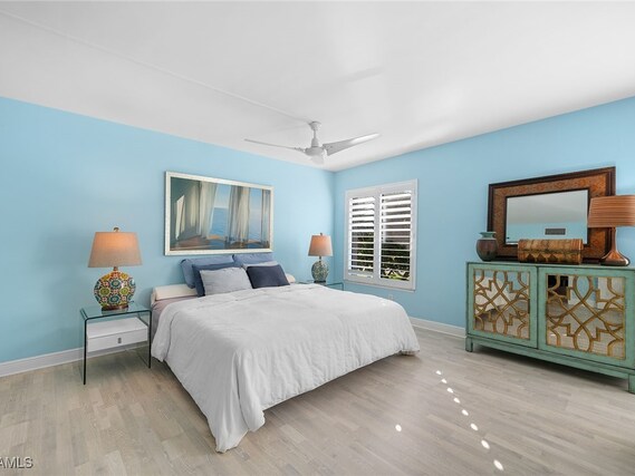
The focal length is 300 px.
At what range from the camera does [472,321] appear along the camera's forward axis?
3469mm

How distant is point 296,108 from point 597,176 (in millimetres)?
3078

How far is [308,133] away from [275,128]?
16.6 inches

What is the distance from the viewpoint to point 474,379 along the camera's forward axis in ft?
9.16

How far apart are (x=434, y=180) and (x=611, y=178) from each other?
1.84 m

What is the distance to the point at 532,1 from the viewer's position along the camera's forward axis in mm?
1698

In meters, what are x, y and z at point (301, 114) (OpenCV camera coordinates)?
(-0.17, -1.32, 3.15)

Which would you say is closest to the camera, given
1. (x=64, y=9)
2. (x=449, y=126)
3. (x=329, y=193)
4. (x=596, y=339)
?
(x=64, y=9)

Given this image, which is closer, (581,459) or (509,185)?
(581,459)

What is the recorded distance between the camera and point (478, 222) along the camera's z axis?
3.90m

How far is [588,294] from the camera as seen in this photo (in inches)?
107

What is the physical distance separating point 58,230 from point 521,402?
454 cm

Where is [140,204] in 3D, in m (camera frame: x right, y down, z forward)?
(-2.13, -0.40, 3.52)

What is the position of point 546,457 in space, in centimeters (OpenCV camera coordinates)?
(136, 130, 179)

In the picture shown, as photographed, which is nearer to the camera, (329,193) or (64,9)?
(64,9)

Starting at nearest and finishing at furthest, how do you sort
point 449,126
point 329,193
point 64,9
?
point 64,9
point 449,126
point 329,193

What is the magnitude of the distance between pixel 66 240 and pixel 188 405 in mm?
2189

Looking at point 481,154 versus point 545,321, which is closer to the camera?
point 545,321

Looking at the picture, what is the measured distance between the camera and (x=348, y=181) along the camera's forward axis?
555cm

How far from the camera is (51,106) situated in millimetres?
2956

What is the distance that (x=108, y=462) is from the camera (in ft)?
5.57

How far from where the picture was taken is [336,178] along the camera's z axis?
5784 mm

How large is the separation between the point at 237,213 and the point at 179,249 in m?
0.95
